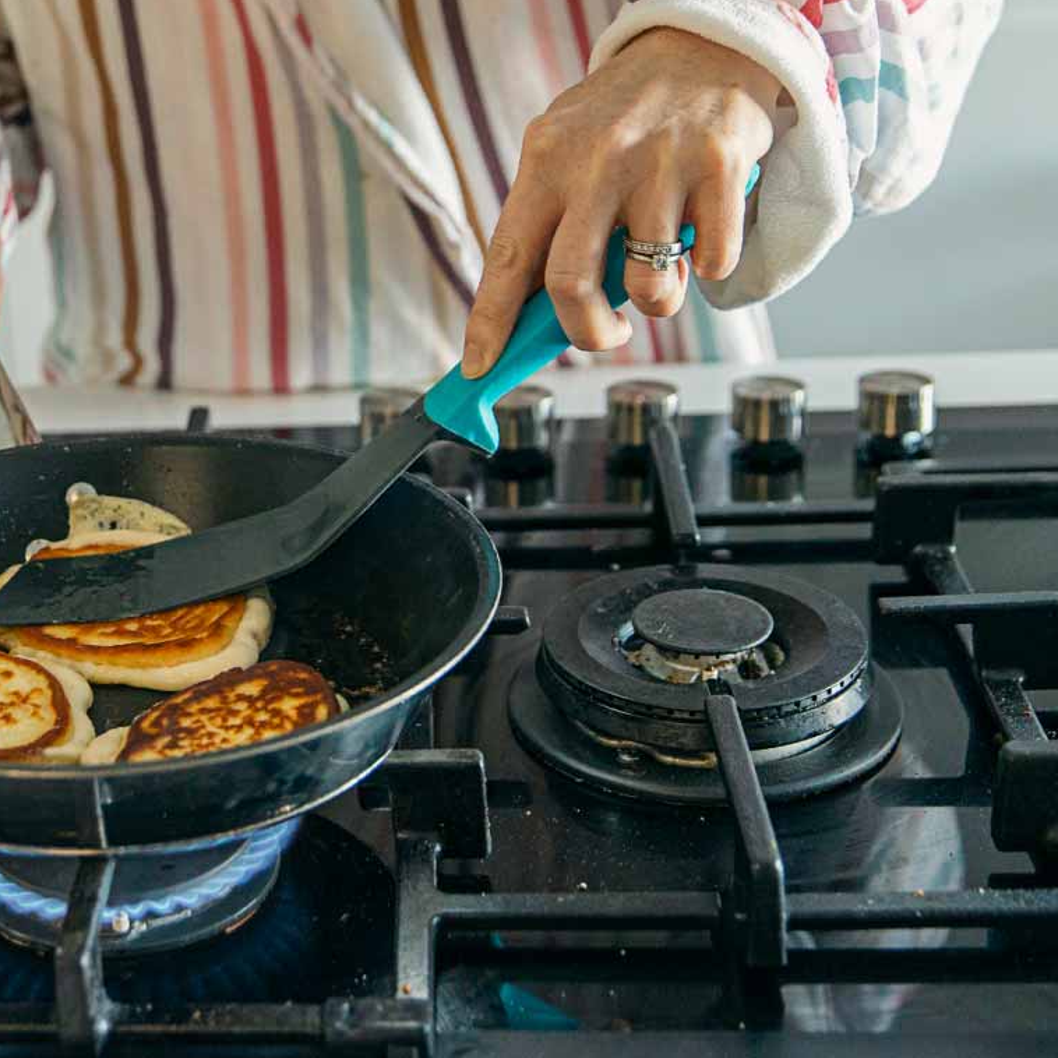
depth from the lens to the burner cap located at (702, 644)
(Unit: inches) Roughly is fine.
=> 42 in
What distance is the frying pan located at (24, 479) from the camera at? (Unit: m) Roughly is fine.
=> 1.16 m
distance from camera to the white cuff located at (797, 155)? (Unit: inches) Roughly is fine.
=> 43 in
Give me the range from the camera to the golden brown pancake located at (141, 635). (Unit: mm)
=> 1108 mm
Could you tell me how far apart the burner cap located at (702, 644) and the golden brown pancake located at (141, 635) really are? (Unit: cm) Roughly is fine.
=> 21 cm
